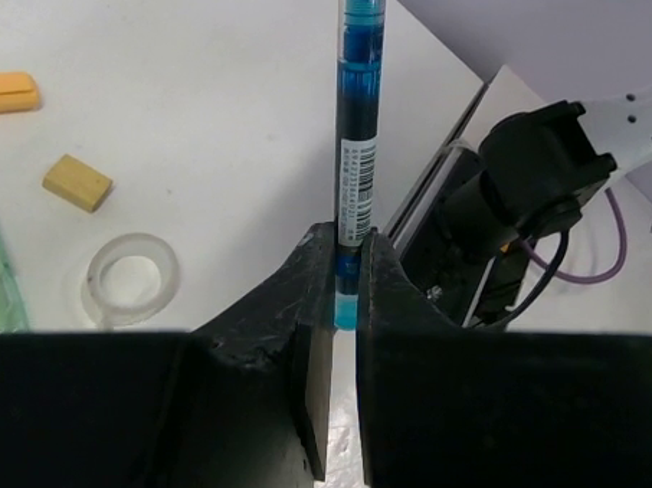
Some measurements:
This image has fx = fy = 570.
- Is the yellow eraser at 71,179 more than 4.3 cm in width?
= no
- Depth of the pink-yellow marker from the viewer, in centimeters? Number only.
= 33.5
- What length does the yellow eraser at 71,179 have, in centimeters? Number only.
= 3.4
